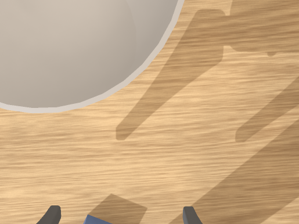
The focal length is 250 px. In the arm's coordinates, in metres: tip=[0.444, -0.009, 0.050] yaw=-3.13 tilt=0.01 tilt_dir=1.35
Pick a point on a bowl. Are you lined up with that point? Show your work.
Bowl: at (61, 24)
Spot straight below the gripper: (124, 183)
Gap right in the image ≈ -0.043 m
Gap up in the image ≈ 0.124 m
Image right, in the arm's axes = (cos(yaw), sin(yaw)) = (cos(-3.13), sin(-3.13)) = (-1.000, -0.012)
Image up, in the arm's axes = (-sin(yaw), cos(yaw)) = (0.012, -1.000)
Move = gap right · image right + gap up · image up = -0.043 · (-1.000, -0.012) + 0.124 · (0.012, -1.000) = (0.044, -0.123) m
New position = tip + move = (0.444, -0.009) + (0.044, -0.123) = (0.488, -0.132) m
Length of the move = √(0.044² + (-0.123)²) = 0.131 m
Lined up (within 0.02 m)? 0.131 ≥ 0.02, so no
